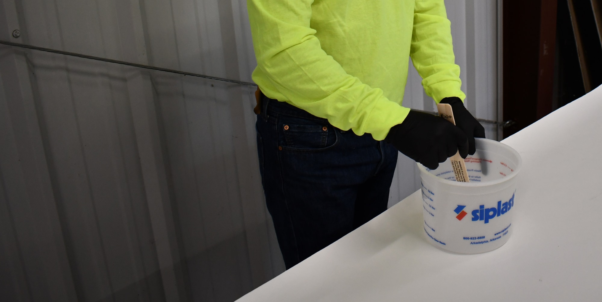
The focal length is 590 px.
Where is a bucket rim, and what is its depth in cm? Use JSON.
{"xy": [478, 183], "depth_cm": 115.1}
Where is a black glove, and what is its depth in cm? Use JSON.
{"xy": [428, 139], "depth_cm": 128.2}
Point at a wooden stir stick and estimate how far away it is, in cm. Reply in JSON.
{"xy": [456, 157], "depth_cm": 128.6}
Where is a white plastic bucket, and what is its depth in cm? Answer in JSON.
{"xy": [472, 200], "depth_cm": 116.1}
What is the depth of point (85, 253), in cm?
209.0
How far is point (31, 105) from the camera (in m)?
1.864
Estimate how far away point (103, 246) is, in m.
2.122
